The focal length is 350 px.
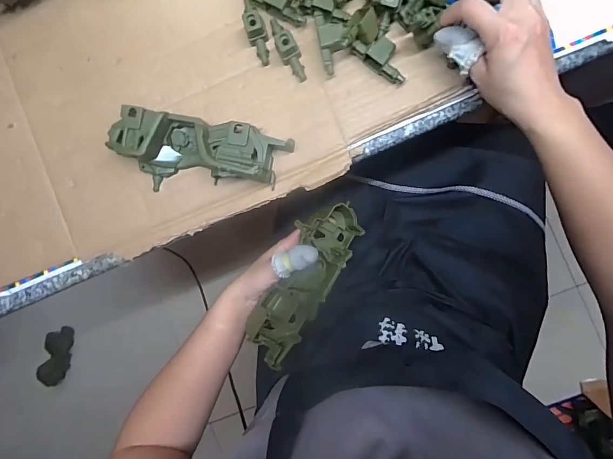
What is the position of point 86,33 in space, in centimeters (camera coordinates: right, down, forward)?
(-24.2, -21.6, 38.3)

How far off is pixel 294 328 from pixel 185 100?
0.915 ft

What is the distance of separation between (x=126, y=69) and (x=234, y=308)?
0.288 meters

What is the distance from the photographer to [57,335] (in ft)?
3.887

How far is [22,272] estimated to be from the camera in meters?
0.398

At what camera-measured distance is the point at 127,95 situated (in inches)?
14.90

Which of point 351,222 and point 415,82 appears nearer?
point 415,82

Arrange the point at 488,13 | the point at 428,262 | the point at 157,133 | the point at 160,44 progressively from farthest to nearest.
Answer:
the point at 428,262, the point at 160,44, the point at 157,133, the point at 488,13

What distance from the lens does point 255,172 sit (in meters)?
0.329

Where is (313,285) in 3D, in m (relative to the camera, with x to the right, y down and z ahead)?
(0.008, 0.065, 0.398)

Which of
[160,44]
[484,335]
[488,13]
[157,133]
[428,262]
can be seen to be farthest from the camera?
[428,262]

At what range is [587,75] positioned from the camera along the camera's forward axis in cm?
130.7

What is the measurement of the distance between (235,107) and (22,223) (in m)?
0.276

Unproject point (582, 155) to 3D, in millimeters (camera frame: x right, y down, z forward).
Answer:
(230, -62, 290)

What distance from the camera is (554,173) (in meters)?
0.306

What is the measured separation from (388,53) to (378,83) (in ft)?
0.093

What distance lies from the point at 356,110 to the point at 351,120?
1.1 centimetres

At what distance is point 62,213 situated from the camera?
1.288 ft

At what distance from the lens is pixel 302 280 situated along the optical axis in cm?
39.2

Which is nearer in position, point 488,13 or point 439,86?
point 488,13

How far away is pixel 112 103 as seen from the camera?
14.88 inches

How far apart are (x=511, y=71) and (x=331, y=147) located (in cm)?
16.6

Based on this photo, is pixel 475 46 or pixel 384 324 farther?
pixel 384 324
